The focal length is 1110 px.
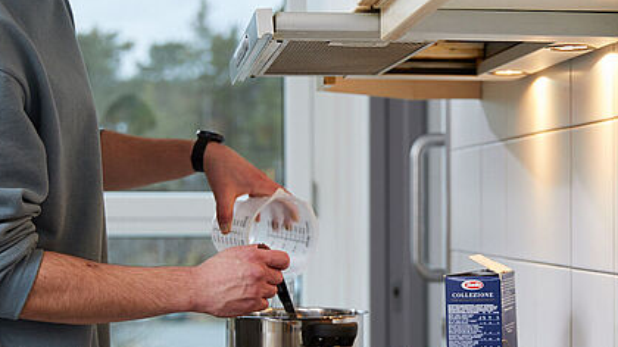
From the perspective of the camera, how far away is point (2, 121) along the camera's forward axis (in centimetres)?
133

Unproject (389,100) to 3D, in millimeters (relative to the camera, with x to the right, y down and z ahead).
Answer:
(250, -227, 3443)

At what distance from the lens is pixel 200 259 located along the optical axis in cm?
331

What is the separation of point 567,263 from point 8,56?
0.88 meters

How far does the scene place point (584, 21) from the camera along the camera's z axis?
4.79ft

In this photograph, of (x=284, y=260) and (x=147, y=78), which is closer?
(x=284, y=260)

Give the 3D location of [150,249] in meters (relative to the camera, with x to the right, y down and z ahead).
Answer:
(-0.46, 0.22, 3.33)

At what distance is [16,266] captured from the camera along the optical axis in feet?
4.37

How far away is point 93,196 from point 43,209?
0.37 feet

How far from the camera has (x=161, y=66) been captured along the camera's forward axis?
3.35m

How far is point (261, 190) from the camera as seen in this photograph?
6.11ft

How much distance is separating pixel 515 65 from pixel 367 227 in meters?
1.63

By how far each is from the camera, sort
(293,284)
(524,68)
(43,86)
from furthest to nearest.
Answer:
(293,284) > (524,68) > (43,86)

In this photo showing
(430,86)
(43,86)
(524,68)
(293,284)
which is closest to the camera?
(43,86)

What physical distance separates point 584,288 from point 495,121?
1.85 feet

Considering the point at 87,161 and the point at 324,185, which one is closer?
the point at 87,161

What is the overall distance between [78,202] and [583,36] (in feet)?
2.36

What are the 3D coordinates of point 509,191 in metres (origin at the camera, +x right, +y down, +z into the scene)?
(0.37, 0.03, 2.03)

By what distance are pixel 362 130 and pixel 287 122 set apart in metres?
0.23

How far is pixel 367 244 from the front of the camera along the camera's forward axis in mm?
3370

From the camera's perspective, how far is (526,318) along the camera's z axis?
1.93 metres

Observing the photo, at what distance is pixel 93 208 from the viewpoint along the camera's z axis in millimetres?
1555

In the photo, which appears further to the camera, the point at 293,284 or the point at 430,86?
the point at 293,284
